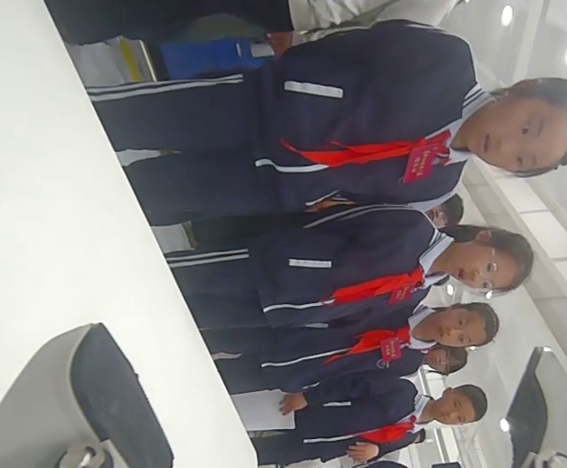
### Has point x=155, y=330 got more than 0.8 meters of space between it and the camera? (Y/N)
N

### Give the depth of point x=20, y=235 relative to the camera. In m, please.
Approx. 0.291 meters

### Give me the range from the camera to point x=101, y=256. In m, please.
Approx. 0.395 meters

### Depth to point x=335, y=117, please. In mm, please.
Approx. 771 millimeters

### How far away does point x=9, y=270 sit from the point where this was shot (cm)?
Approx. 27.4 centimeters

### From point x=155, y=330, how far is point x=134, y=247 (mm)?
Approx. 112 millimeters

